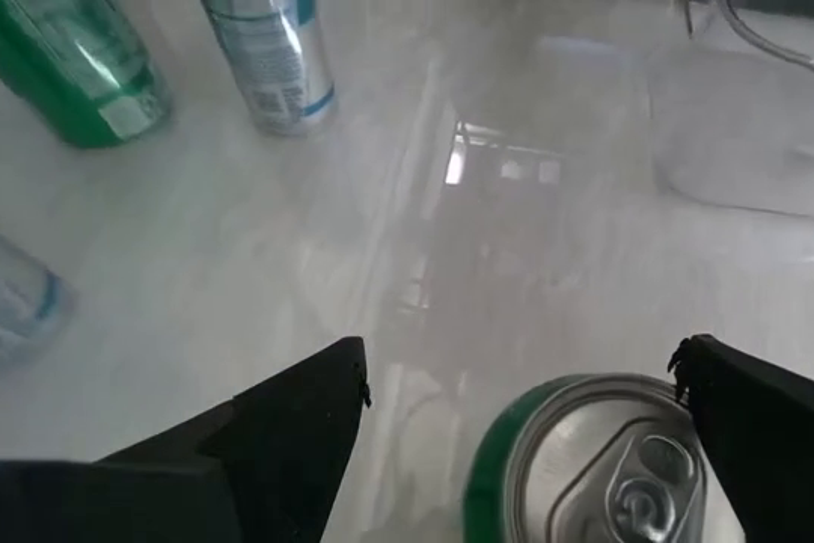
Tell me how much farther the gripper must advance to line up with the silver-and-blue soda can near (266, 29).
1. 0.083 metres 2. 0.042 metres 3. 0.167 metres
3

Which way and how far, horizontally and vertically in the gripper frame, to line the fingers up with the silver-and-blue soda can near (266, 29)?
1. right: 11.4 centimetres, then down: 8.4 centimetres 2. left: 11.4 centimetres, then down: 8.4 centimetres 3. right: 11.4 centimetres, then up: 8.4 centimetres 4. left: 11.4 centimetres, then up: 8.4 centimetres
4

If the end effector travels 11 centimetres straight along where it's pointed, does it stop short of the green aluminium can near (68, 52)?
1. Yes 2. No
1

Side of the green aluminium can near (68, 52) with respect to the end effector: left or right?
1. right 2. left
2

